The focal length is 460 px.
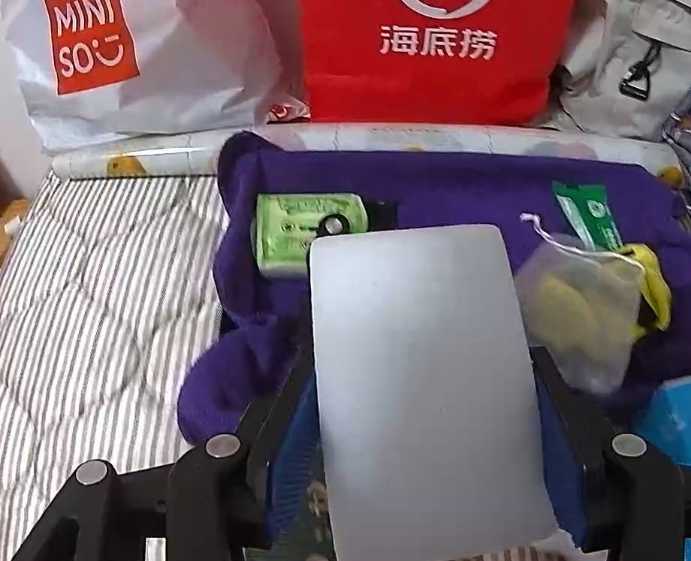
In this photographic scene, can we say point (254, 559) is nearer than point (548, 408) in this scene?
No

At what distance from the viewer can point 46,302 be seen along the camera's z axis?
31.6 centimetres

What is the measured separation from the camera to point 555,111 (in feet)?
1.423

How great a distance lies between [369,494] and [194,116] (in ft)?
1.131

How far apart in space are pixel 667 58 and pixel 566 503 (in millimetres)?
436

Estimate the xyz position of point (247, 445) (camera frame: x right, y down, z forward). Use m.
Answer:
(-0.019, 0.031, 0.082)

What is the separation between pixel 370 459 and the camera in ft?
0.301

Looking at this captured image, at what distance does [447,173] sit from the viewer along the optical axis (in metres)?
0.343

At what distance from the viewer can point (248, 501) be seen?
73 millimetres

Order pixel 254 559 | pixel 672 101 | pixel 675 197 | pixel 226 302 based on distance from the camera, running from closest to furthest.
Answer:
1. pixel 254 559
2. pixel 226 302
3. pixel 675 197
4. pixel 672 101

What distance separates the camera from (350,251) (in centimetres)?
11.1

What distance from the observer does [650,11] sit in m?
0.296

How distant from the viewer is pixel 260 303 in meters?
0.294

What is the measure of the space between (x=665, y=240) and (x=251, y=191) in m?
0.315

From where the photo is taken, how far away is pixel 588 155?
0.341m

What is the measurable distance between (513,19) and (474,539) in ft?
1.206

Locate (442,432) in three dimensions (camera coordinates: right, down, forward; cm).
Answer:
(2.0, 3.3, 9.4)

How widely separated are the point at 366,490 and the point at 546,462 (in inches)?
1.55

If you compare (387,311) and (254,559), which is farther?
(254,559)

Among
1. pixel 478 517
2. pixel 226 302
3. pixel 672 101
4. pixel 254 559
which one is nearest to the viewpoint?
pixel 478 517

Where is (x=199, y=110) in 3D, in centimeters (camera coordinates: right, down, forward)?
(-12.5, -13.7, 35.2)

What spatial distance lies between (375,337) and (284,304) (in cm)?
20.6

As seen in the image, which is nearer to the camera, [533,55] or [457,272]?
[457,272]
